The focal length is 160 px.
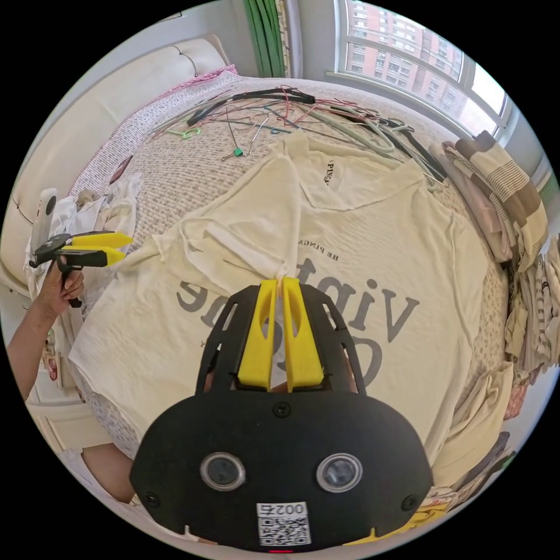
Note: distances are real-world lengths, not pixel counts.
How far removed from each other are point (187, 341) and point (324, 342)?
0.20 meters

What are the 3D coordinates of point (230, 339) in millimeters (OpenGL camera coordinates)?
(-25, -27, -73)

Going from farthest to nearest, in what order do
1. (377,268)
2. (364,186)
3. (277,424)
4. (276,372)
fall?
(364,186)
(377,268)
(276,372)
(277,424)

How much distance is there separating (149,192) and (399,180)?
54.3 centimetres

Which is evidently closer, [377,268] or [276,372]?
[276,372]

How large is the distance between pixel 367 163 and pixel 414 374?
38.3 cm

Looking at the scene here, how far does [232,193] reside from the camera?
243 millimetres

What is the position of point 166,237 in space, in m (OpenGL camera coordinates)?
(-0.199, 0.079, -0.232)

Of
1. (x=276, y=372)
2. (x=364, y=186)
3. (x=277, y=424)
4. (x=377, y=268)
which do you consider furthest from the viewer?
(x=364, y=186)

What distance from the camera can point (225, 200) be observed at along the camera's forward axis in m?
0.24

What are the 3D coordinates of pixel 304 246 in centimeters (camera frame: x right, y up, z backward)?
(3.0, 5.0, -21.8)

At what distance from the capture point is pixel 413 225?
0.714 feet

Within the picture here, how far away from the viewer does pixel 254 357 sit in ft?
0.22

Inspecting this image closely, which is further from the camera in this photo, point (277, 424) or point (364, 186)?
point (364, 186)

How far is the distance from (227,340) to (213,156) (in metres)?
0.42

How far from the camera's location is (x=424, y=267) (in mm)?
200

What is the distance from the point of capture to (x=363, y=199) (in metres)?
0.23

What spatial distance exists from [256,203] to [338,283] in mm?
167

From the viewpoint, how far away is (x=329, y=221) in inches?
8.80

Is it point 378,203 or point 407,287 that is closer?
point 407,287

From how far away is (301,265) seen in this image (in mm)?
210

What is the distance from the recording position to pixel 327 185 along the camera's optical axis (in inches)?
9.51

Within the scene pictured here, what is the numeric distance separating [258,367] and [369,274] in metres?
0.19
